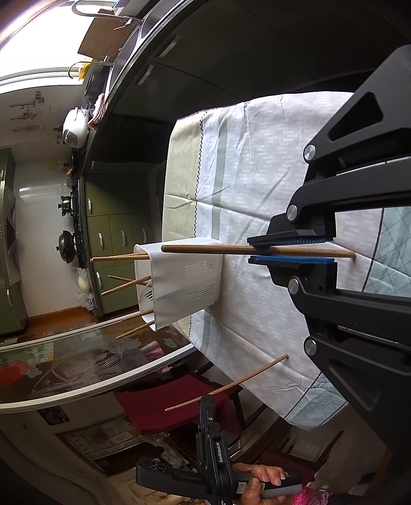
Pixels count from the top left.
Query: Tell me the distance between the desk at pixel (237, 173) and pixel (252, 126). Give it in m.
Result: 0.089 metres
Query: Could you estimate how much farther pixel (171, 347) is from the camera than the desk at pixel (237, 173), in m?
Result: 0.673 metres
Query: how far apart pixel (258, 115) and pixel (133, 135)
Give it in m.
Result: 1.068 metres
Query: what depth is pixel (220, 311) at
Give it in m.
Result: 0.408 metres
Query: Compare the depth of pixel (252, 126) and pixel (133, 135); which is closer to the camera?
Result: pixel (252, 126)
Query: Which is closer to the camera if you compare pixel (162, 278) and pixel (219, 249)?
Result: pixel (219, 249)
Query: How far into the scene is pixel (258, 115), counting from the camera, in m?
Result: 0.254 metres
